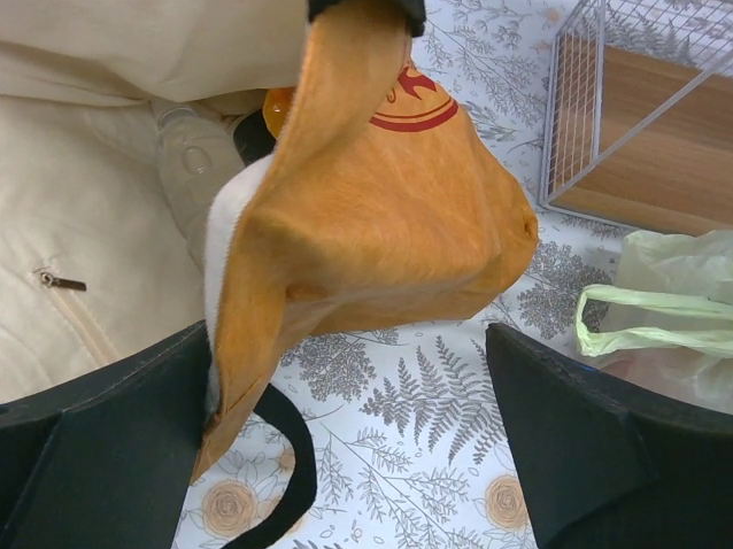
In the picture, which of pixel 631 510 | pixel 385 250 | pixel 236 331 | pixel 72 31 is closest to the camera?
pixel 631 510

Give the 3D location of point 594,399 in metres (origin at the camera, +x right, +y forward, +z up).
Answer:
(0.043, 0.084, -0.023)

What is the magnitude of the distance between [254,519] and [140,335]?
0.163 meters

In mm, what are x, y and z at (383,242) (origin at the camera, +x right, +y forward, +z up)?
(6, 165, 11)

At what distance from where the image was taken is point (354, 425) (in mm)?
352

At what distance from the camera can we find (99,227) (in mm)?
276

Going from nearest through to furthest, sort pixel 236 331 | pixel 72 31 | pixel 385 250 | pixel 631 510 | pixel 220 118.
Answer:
pixel 631 510 < pixel 236 331 < pixel 385 250 < pixel 72 31 < pixel 220 118

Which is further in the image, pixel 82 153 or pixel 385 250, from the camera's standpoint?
pixel 82 153

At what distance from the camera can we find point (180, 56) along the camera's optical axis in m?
0.216

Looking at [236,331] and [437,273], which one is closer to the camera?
[236,331]

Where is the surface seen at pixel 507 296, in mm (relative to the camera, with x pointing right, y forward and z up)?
(123, 395, -20)

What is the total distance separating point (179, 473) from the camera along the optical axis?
0.115 metres

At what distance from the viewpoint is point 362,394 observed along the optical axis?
0.358m

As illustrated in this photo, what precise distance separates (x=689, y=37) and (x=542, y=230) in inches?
11.92

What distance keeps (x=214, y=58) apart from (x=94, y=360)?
0.170 metres

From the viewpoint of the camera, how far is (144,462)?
95mm

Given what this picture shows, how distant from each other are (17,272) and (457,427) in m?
0.312

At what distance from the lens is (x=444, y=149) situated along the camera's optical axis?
24.2cm

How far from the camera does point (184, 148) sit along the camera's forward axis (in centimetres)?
33.2

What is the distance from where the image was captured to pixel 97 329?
0.809 ft

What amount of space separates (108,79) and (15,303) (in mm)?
155

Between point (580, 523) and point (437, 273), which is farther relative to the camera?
point (437, 273)

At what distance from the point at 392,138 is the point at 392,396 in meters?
0.216
